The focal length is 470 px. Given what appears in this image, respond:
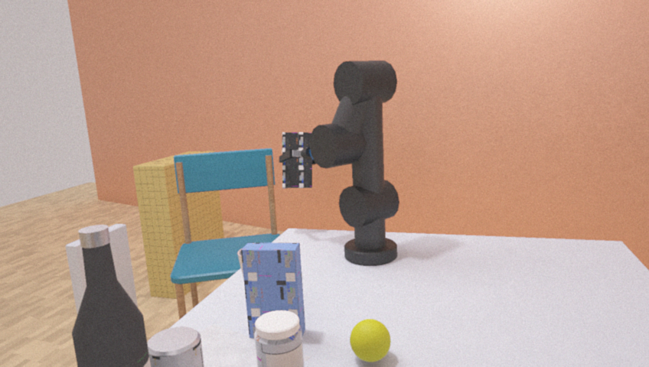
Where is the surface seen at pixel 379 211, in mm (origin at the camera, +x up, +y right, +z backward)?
(-68, 134, -1155)

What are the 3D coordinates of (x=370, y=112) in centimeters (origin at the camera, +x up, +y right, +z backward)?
(16.9, 10.9, -111.5)

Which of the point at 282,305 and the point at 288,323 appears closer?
the point at 288,323

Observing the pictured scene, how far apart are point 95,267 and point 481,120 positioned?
2.485 metres

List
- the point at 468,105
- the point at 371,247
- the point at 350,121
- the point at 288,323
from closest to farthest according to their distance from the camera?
the point at 288,323, the point at 350,121, the point at 371,247, the point at 468,105

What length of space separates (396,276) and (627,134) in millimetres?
1824

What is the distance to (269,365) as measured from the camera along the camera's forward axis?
68.9 cm

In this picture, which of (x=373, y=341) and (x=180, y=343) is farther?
(x=373, y=341)

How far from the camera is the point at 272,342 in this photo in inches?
26.85

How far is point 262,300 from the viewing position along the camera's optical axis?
0.839 metres

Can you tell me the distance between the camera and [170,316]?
2.410m

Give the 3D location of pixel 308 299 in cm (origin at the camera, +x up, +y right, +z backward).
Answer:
(-24.6, -3.5, -100.5)

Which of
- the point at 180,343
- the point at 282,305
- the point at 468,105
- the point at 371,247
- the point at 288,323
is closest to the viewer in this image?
the point at 180,343

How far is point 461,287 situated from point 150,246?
199.6cm

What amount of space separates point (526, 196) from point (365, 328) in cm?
215.3

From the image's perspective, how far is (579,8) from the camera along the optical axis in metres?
2.303

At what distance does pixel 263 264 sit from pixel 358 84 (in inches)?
18.93

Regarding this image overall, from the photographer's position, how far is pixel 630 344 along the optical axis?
2.548 feet

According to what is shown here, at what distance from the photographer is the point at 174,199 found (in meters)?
2.534

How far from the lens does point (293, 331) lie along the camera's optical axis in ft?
2.269

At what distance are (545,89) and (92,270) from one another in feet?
8.089

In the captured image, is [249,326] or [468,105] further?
[468,105]

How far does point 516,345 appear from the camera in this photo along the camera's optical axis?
2.592 feet
